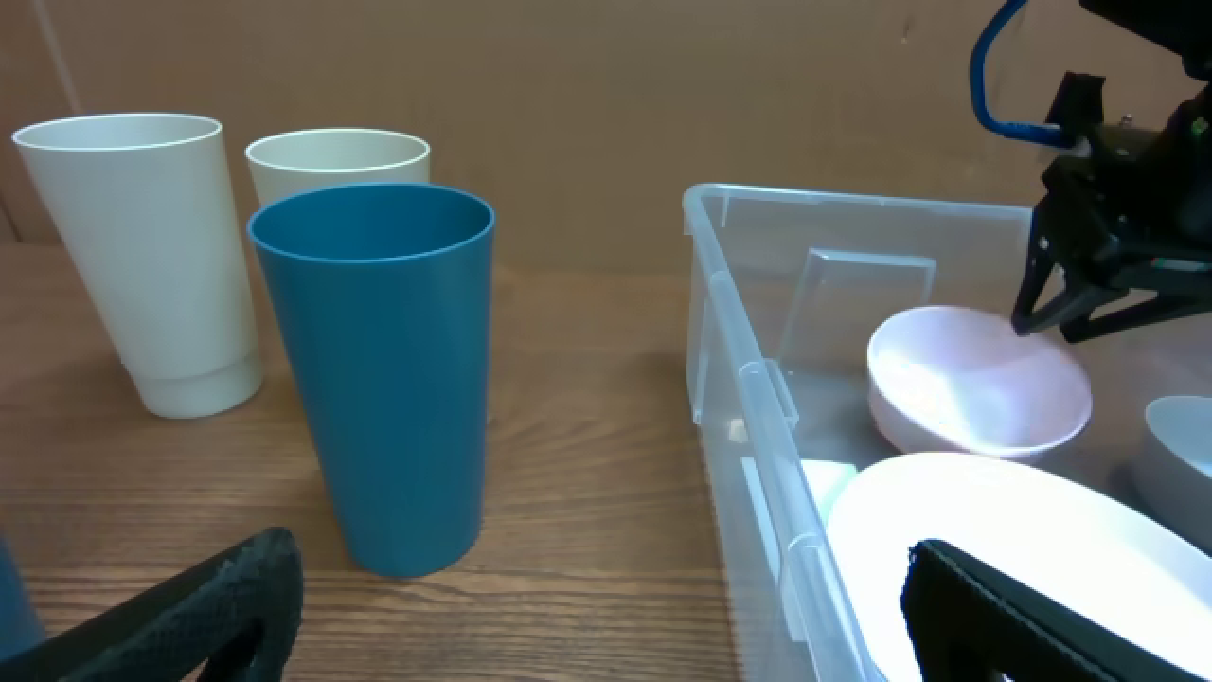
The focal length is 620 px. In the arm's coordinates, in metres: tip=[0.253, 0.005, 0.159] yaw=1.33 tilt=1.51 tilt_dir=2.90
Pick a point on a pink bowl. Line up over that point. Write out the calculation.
Pink bowl: pixel (978, 387)
Spot straight below the gripper: below the picture
Error right in the picture ~ 0.241 m
Error up in the picture ~ 0.254 m
Picture right, in the arm's axes = (cos(yaw), sin(yaw)) = (cos(1.33), sin(1.33)) = (0.238, 0.971)
Picture up, in the arm's axes = (-sin(yaw), cos(yaw)) = (-0.971, 0.238)
Move = error right * picture right + error up * picture up = 0.241 * (0.238, 0.971) + 0.254 * (-0.971, 0.238) = (-0.189, 0.294) m
Goal = tip + move = (0.253, 0.005) + (-0.189, 0.294) = (0.064, 0.299) m
Distance to move = sqrt((-0.189)**2 + 0.294**2) = 0.350 m
Lined up to begin with (within 0.02 m)? 0.350 >= 0.02, so no
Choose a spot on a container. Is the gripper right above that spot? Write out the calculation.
Container: pixel (819, 262)
Spot straight below the gripper: below the picture
Error right in the picture ~ 0.146 m
Error up in the picture ~ 0.318 m
Picture right, in the arm's axes = (cos(yaw), sin(yaw)) = (cos(1.33), sin(1.33)) = (0.238, 0.971)
Picture up, in the arm's axes = (-sin(yaw), cos(yaw)) = (-0.971, 0.238)
Move = error right * picture right + error up * picture up = 0.146 * (0.238, 0.971) + 0.318 * (-0.971, 0.238) = (-0.274, 0.217) m
Goal = tip + move = (0.253, 0.005) + (-0.274, 0.217) = (-0.021, 0.222) m
Distance to move = sqrt((-0.274)**2 + 0.217**2) = 0.350 m
Lined up (within 0.02 m)? 0.350 >= 0.02, so no
